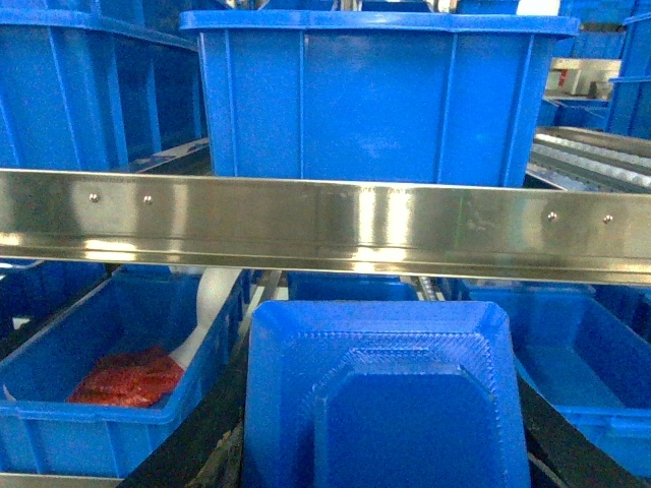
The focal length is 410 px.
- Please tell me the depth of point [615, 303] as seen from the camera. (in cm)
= 113.3
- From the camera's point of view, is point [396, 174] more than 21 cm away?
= yes
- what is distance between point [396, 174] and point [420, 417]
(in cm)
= 36.5
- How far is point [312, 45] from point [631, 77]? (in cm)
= 116.0
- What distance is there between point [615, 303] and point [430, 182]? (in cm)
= 101.5
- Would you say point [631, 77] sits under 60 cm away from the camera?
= no
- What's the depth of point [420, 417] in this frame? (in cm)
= 6.2
